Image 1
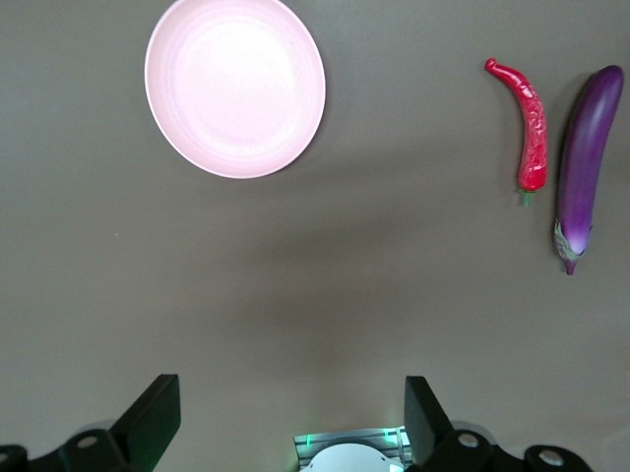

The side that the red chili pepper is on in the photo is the right.
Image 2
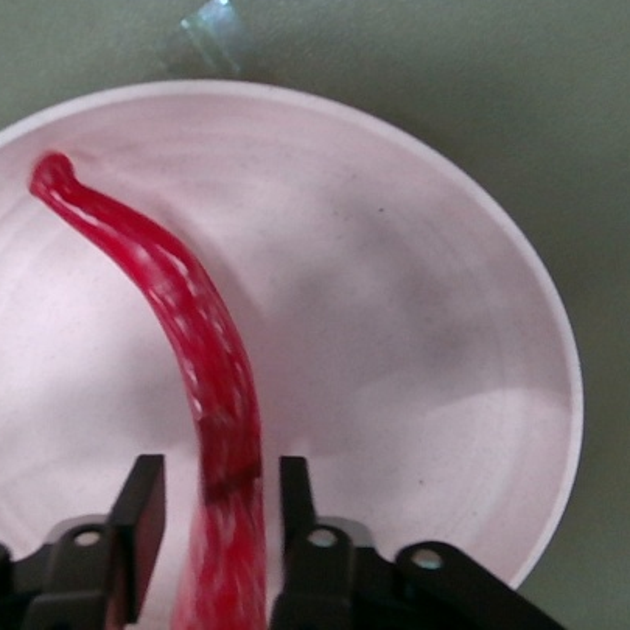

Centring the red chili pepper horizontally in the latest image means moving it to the right.
